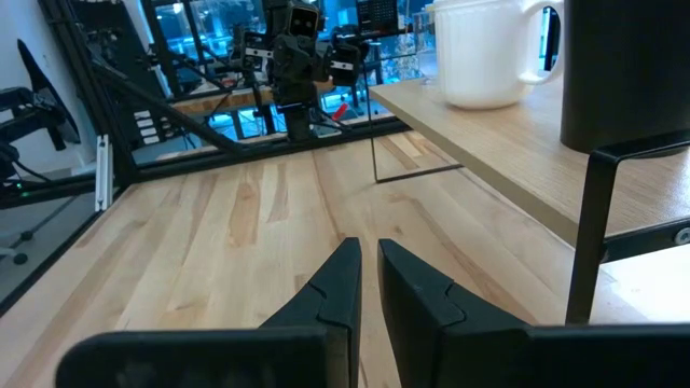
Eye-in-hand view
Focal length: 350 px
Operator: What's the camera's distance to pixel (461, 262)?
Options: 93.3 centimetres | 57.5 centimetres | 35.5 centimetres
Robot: 35.5 centimetres
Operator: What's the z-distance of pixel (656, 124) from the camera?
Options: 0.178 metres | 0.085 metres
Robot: 0.178 metres
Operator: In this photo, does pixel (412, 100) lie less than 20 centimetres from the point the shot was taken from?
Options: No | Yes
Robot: No
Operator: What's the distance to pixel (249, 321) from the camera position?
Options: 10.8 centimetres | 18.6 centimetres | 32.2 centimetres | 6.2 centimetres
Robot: 32.2 centimetres
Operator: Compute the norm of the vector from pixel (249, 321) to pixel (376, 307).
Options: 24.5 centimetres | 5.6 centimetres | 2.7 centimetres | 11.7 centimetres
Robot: 11.7 centimetres
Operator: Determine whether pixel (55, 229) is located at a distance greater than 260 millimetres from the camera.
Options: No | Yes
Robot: Yes
